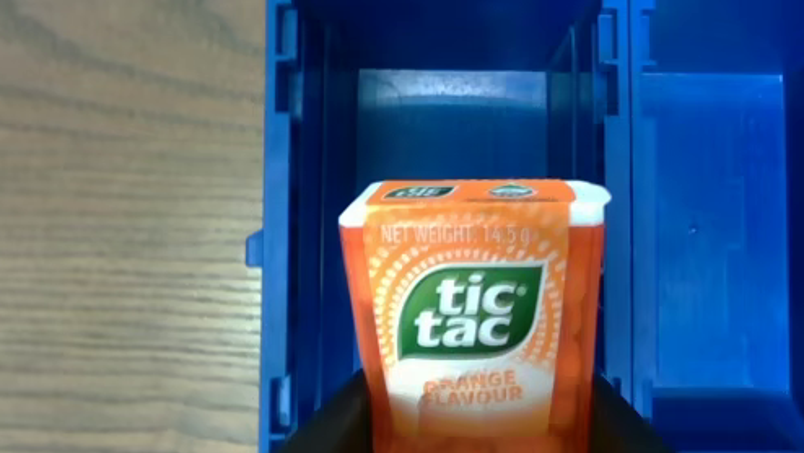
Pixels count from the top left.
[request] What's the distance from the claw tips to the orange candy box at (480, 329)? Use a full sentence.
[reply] From the fingertips, the distance to the orange candy box at (480, 329) comes to 1.0 in.
